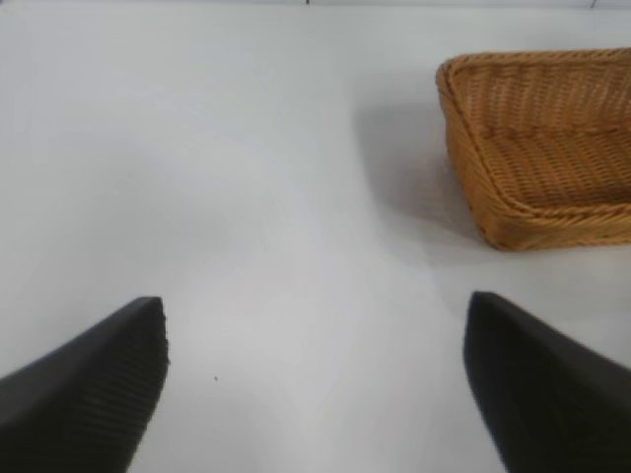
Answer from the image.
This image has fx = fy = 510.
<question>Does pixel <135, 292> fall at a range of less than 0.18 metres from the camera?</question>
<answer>no</answer>
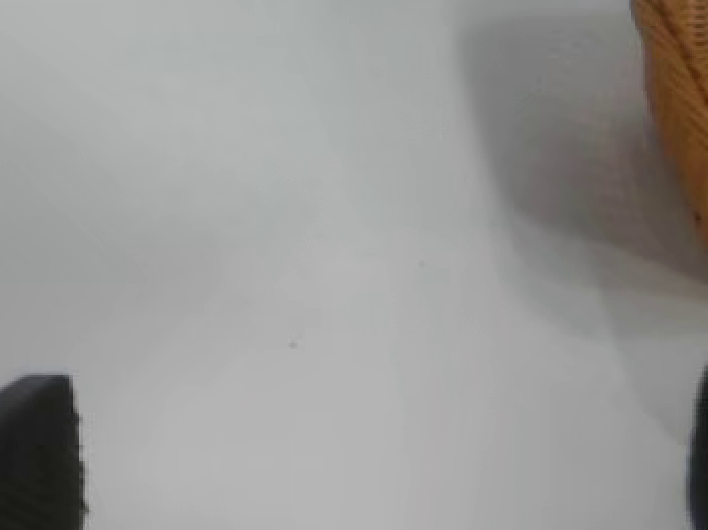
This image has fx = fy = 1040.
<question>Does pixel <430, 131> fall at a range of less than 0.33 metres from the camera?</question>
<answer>no</answer>
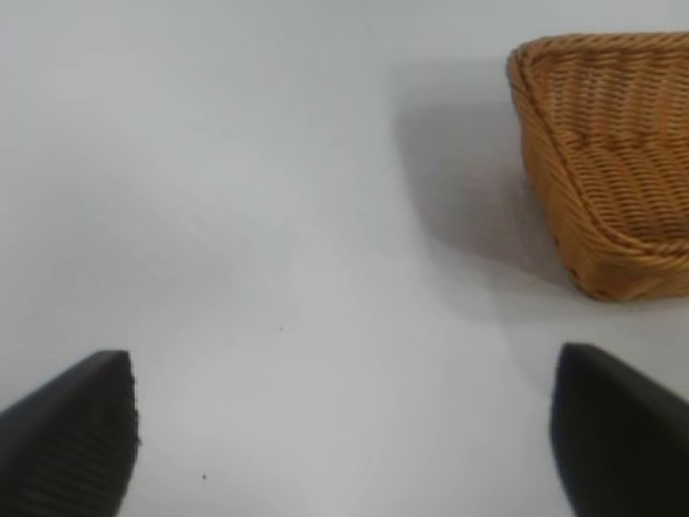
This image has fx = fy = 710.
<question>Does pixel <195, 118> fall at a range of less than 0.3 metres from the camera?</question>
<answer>no</answer>
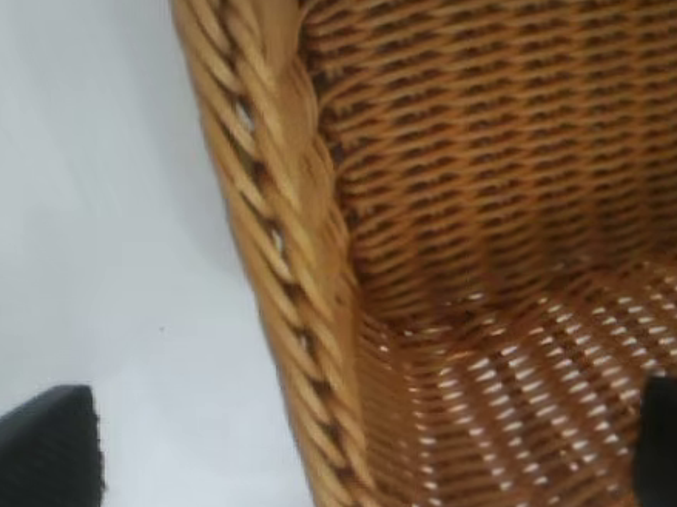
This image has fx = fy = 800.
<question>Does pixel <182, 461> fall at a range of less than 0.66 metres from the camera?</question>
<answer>yes</answer>
